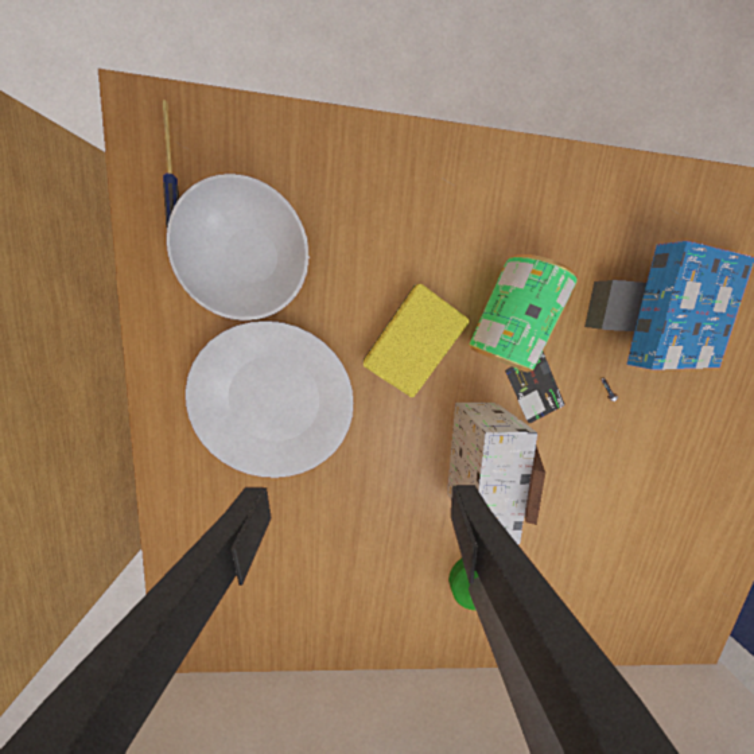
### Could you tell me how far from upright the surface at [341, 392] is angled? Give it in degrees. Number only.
68

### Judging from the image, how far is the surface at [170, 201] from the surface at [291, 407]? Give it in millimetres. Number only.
250

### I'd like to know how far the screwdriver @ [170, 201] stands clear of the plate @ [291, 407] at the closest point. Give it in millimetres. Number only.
112

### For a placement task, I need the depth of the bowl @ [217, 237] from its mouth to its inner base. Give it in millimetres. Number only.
42

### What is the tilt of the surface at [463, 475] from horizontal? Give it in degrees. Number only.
90

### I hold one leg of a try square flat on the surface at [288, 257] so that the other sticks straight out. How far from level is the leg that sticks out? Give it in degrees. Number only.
61

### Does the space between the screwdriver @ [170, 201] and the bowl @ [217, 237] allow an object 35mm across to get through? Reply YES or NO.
NO

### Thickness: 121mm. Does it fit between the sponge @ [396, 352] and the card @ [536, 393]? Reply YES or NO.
NO

